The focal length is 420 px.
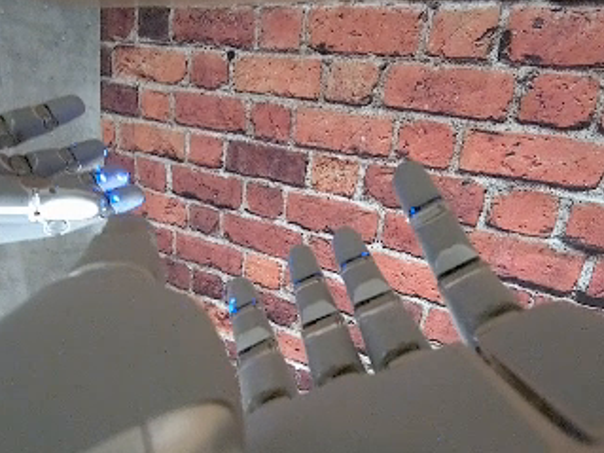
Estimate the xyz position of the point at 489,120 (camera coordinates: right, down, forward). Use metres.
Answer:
(0.258, -0.131, 0.611)

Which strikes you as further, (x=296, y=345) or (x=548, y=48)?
(x=296, y=345)

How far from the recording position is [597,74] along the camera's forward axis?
1.799ft

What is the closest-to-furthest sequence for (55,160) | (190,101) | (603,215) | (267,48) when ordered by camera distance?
(55,160), (603,215), (267,48), (190,101)

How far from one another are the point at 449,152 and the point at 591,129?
17.0 centimetres

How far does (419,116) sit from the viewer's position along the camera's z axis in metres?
0.654

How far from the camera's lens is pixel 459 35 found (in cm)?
61.2

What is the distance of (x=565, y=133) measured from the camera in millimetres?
573

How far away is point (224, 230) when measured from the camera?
878 mm

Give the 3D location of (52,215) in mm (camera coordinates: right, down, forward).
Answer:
(-158, -6, 265)

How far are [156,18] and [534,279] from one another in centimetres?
79.8

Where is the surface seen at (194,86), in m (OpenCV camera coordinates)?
(-0.211, -0.244, 0.849)

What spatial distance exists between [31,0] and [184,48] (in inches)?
13.09

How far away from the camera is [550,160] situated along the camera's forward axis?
1.917ft

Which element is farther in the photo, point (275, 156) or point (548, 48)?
point (275, 156)

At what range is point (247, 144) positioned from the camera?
81.1 centimetres

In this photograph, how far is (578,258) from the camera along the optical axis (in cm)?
58.5

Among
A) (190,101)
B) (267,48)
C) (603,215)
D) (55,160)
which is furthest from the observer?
(190,101)

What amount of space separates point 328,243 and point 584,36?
0.435 metres

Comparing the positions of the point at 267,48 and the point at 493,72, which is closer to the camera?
the point at 493,72

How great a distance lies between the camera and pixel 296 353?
33.53 inches

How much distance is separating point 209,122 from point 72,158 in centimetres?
56.5

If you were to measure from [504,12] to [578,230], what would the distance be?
0.916 ft
